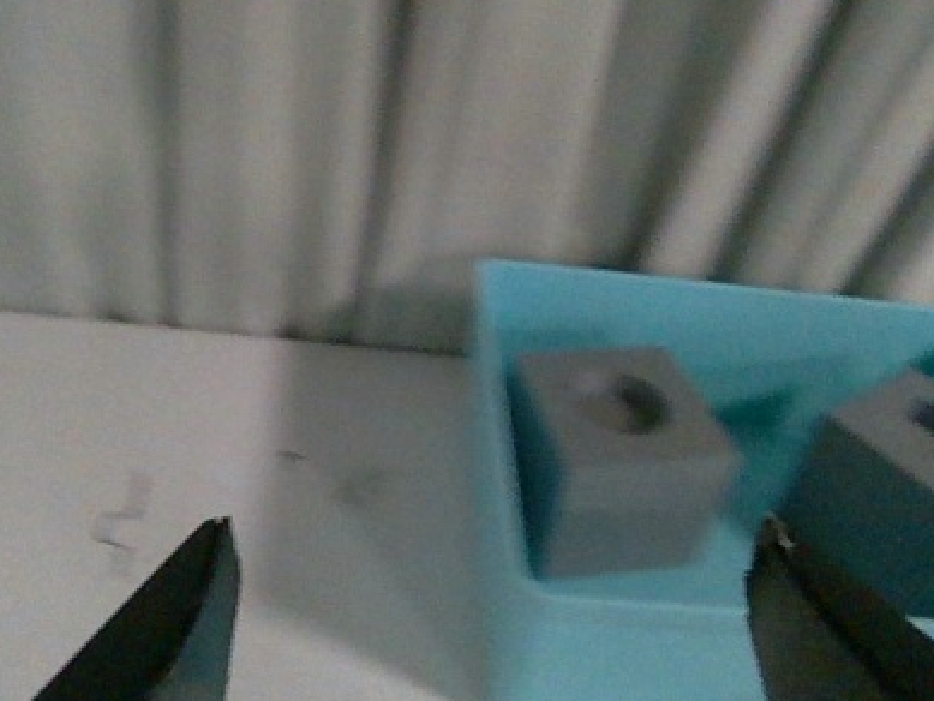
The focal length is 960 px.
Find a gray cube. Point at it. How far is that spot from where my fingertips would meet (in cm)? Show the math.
Where the fingertips would meet: at (469, 527), depth ≈ 10.2 cm
Gray cube: at (630, 466), depth ≈ 44.7 cm
Ahead = object depth - fingertip depth = 44.7 - 10.2 = 34.5 cm
Right of the fingertips ≈ 10.5 cm
Down from the fingertips ≈ 4.4 cm
Total distance = sqrt(ahead^2 + right^2 + down^2) = sqrt(34.5^2 + 10.5^2 + 4.4^2) = 36.3 cm
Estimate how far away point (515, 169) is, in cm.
53.7
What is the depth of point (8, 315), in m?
0.620
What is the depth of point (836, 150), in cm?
51.9
